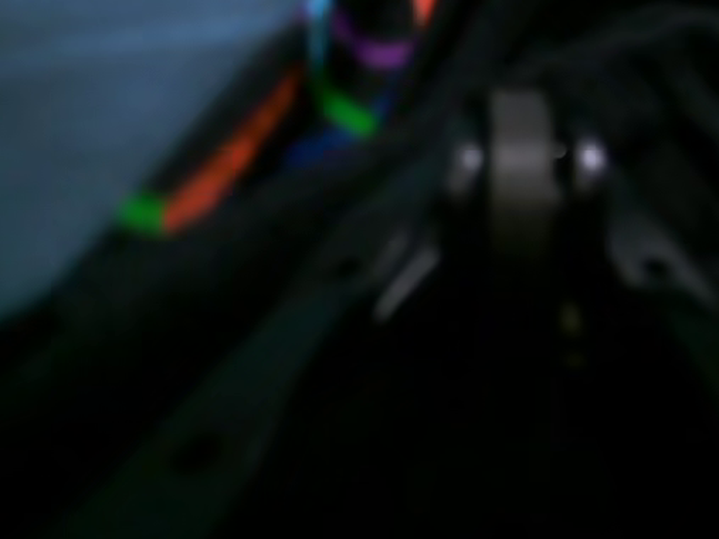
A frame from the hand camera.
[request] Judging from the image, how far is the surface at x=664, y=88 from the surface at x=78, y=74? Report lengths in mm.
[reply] Roughly 135 mm.
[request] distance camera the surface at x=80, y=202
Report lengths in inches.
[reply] 6.6 in.
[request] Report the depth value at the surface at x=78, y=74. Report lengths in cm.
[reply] It's about 17.2 cm away.
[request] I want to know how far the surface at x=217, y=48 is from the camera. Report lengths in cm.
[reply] About 17.9 cm.
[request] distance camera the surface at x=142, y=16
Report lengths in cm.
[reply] 17.7 cm from the camera.
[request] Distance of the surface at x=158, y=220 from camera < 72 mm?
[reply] No.
